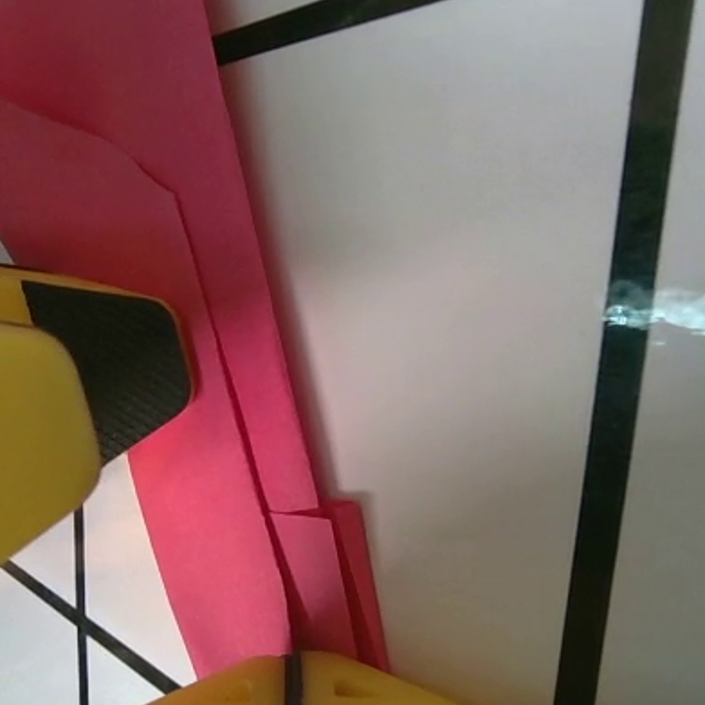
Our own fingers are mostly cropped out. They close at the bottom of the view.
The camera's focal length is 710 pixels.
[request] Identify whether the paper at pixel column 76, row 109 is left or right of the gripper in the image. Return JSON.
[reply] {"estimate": "left"}
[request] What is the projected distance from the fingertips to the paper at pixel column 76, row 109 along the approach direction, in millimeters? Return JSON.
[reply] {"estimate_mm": 53}
